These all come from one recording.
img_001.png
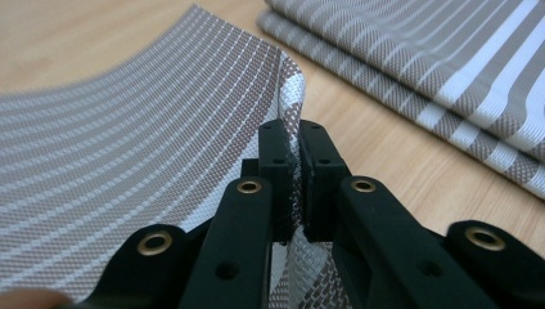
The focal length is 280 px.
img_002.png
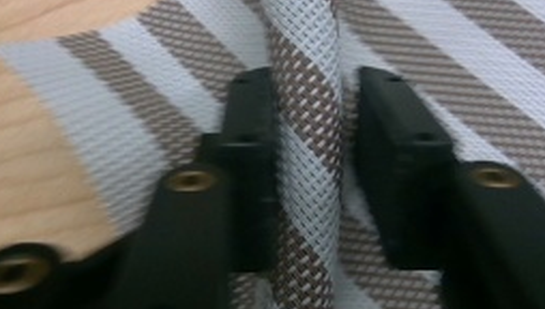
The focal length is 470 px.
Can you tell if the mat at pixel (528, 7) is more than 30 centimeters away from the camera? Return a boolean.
False
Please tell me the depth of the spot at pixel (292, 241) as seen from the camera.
From where the picture was taken, the spot at pixel (292, 241) is about 10 centimeters away.
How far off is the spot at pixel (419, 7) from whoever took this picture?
The distance between the camera and the spot at pixel (419, 7) comes out to 13 centimeters.
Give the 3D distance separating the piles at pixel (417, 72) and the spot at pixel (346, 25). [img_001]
The real-world distance between the piles at pixel (417, 72) and the spot at pixel (346, 25) is approximately 6 centimeters.
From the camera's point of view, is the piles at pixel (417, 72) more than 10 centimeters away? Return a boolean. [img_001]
True
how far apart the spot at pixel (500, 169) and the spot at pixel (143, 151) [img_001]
In the real scene, the spot at pixel (500, 169) and the spot at pixel (143, 151) are separated by 22 centimeters, point to point.
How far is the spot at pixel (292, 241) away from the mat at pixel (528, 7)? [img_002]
The 3D distance between the spot at pixel (292, 241) and the mat at pixel (528, 7) comes to 10 centimeters.
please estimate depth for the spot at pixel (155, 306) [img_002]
The estimated depth of the spot at pixel (155, 306) from the camera is 5 centimeters.
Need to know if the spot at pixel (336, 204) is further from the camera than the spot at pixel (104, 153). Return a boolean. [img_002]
False
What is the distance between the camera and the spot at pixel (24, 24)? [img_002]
The picture puts the spot at pixel (24, 24) at a depth of 13 centimeters.
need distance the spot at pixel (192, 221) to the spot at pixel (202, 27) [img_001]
The actual distance between the spot at pixel (192, 221) and the spot at pixel (202, 27) is close to 18 centimeters.
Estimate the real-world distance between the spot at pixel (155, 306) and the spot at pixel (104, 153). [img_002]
Going straight from the spot at pixel (155, 306) to the spot at pixel (104, 153) covers 8 centimeters.
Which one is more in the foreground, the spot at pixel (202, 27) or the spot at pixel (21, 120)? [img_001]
Of the spot at pixel (202, 27) and the spot at pixel (21, 120), the camera is closer to the spot at pixel (21, 120).
